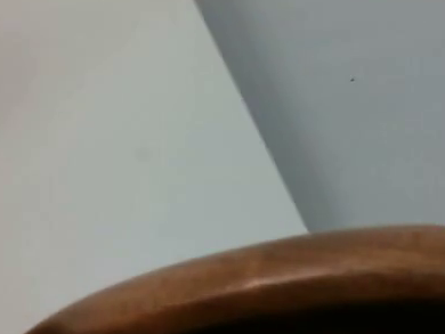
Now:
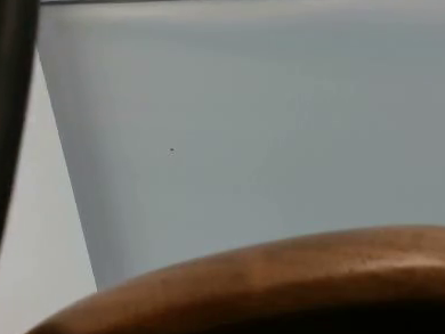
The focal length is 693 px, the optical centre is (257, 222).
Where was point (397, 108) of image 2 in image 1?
out of view
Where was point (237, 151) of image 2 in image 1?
[419, 60]
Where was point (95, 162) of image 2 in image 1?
[282, 113]
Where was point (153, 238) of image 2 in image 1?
[356, 176]
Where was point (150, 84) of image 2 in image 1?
[313, 17]
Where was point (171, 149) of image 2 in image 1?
[351, 79]
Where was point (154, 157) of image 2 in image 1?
[336, 92]
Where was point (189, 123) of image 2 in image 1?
[362, 45]
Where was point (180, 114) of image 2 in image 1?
[351, 38]
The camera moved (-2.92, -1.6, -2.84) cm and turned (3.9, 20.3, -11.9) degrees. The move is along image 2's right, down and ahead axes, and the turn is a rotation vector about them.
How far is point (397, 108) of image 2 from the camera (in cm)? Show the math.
In image 1: out of view, so can't triangulate
Depth by eye ≈ 45.6 cm
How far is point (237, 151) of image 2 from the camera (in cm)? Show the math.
In image 1: (419, 60)
Lens distortion: small
Corrected for the turn = (419, 60) rotated by (-3.9, -20.3, 11.9) degrees = (195, 123)
Shift in x = 195 − 237 = -42 px
Pixels from centre = 195 − 257 = -62 px
Depth = (focal length × move right − pixels from centre × move ahead) ÷ shift = (693 × (-2.92) − (-62) × (-2.84)) ÷ (-42) = (-2023.56 − 176.08) ÷ (-42) = -2199.64 ÷ (-42) = 52.4 cm
